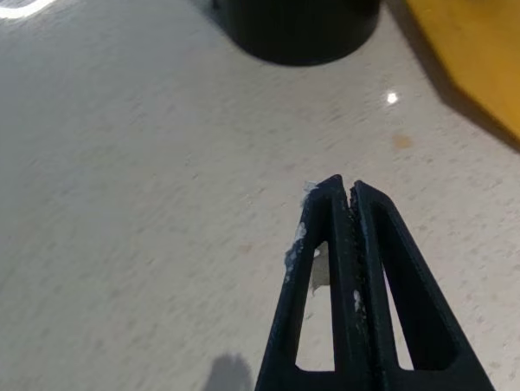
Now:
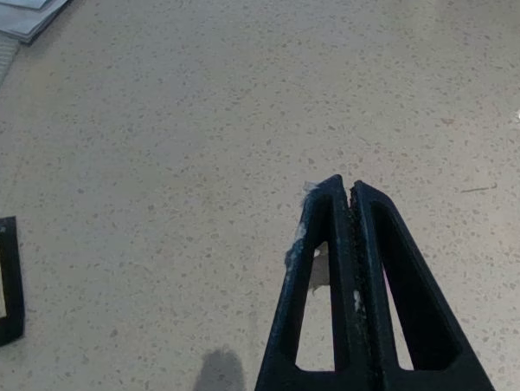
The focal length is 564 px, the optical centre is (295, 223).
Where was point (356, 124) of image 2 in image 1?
[144, 280]
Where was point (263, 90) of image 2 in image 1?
[29, 265]
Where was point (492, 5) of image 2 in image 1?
[272, 91]
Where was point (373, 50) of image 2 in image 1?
[150, 179]
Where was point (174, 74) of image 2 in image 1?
out of view
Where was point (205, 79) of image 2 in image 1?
out of view
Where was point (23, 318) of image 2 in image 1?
out of view
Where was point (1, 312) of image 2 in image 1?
out of view
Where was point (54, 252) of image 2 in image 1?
out of view
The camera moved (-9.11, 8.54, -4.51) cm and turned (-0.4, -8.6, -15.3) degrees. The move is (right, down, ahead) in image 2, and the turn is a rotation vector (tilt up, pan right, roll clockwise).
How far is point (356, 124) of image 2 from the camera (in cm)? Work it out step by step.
In image 1: (144, 280)
Lens distortion: small
Without the rotation = (144, 280) rotated by (0.4, 8.6, 15.3) degrees = (222, 245)
Parallax in x = 222 - 356 = -134 px
Pixels from centre = 222 - 295 = -73 px
Depth = (focal length × move right - pixels from centre × move ahead) / parallax = (564 × (-9.11) - (-73) × (-4.51)) / (-134) = (-5138.04 - 329.23) / (-134) = -5467.27 / (-134) = 40.8 cm
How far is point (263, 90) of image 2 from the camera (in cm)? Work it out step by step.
In image 1: (29, 265)
Lens distortion: small
Without the rotation = (29, 265) rotated by (0.4, 8.6, 15.3) degrees = (124, 202)
Parallax in x = 124 - 263 = -139 px
Pixels from centre = 124 - 295 = -171 px
Depth = (focal length × move right - pixels from centre × move ahead) / parallax = (564 × (-9.11) - (-171) × (-4.51)) / (-139) = (-5138.04 - 771.21) / (-139) = -5909.25 / (-139) = 42.5 cm
